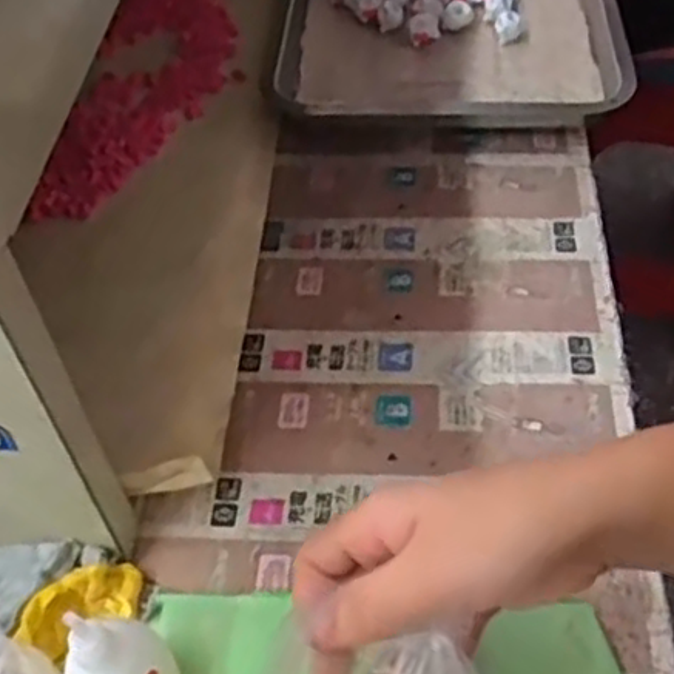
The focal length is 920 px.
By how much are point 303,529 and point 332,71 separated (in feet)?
1.196

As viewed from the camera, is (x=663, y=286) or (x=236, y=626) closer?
(x=236, y=626)

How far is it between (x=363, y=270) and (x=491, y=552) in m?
0.268

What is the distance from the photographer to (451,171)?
60.9 centimetres

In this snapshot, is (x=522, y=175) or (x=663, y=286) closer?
(x=522, y=175)

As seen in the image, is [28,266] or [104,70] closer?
[28,266]

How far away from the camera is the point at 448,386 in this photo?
51.2 centimetres

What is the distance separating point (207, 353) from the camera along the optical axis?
52.5 centimetres

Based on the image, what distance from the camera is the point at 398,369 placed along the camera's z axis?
1.708ft

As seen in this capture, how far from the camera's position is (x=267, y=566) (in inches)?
18.03

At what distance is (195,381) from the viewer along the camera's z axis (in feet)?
1.682

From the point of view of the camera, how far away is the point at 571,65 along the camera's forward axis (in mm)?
650

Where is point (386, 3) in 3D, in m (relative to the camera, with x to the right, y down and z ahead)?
(0.039, -0.264, 0.705)

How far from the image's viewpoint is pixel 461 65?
0.666 meters

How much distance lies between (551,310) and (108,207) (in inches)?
11.65

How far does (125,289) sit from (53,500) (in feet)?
0.536

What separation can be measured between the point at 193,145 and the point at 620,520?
422mm

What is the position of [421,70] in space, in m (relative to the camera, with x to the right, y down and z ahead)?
(0.063, -0.200, 0.670)

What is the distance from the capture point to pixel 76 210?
1.996 feet

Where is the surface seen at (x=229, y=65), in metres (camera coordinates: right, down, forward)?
(-0.083, -0.208, 0.688)

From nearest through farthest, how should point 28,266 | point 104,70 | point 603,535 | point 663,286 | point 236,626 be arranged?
point 603,535 < point 236,626 < point 28,266 < point 104,70 < point 663,286

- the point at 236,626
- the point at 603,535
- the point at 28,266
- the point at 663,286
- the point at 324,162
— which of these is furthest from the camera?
the point at 663,286

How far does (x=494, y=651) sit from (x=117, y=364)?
250mm
